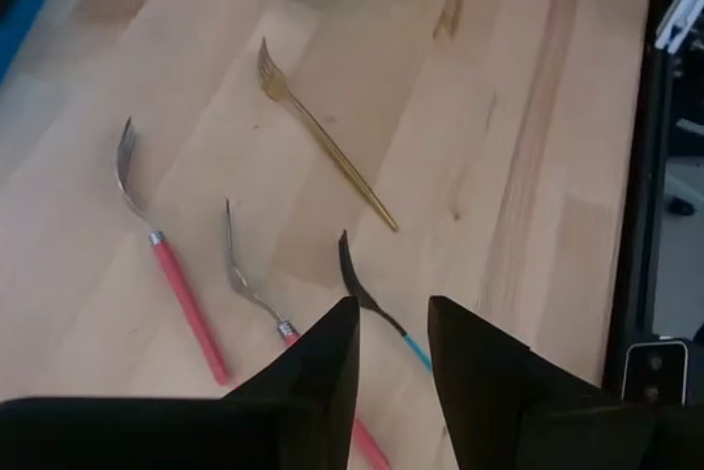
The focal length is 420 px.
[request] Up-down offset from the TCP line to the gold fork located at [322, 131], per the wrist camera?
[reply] up by 2.3 centimetres
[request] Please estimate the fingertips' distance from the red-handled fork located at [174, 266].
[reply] 19.4 centimetres
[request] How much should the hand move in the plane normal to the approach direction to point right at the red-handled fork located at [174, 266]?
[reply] left by 12.2 centimetres and down by 5.0 centimetres
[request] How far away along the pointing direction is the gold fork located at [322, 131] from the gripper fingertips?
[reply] 23.4 centimetres
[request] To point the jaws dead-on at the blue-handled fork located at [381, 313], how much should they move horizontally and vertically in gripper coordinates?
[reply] right by 0.8 centimetres and down by 8.5 centimetres
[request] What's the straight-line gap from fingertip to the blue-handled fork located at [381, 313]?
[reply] 17.0 centimetres
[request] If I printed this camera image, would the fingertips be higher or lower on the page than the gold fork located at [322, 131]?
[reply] lower
